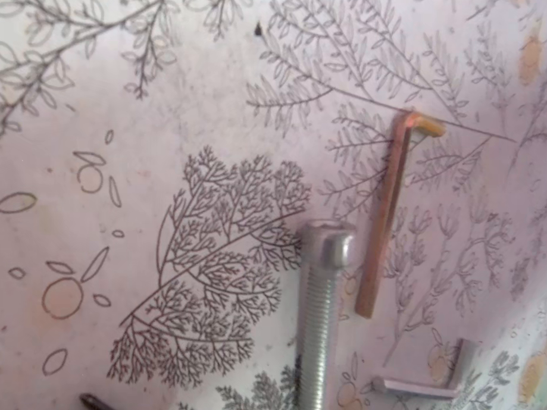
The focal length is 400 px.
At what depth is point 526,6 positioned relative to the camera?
0.21 metres

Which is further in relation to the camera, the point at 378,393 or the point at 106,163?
the point at 378,393

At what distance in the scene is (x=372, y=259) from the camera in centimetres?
15.7

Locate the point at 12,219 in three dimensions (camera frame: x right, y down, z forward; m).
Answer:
(-0.053, 0.003, 0.070)

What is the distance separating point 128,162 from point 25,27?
0.03m

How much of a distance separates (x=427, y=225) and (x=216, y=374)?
0.11 meters

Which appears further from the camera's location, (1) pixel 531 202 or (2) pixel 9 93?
(1) pixel 531 202

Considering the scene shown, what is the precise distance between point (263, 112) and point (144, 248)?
1.93 inches

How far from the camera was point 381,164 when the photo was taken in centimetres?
15.6

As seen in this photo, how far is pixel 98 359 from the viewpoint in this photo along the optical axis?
88mm

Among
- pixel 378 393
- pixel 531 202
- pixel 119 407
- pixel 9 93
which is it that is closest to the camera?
pixel 9 93

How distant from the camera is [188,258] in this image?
103 mm

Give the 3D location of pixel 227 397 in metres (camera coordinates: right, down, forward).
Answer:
(-0.014, 0.053, 0.119)

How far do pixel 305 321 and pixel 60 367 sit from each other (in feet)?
0.26

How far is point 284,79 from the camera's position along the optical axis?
11.9cm

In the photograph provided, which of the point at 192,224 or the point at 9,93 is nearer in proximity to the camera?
the point at 9,93

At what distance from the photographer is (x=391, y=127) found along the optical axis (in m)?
0.16

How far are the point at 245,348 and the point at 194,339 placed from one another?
0.064ft

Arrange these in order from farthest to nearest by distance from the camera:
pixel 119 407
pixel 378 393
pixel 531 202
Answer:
1. pixel 531 202
2. pixel 378 393
3. pixel 119 407

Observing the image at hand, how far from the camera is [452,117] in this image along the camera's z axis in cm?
18.5

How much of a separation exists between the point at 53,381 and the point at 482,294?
0.20 m

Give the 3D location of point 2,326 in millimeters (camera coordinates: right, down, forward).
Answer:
(-56, 24, 71)

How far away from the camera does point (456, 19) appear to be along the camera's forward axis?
17.7 centimetres
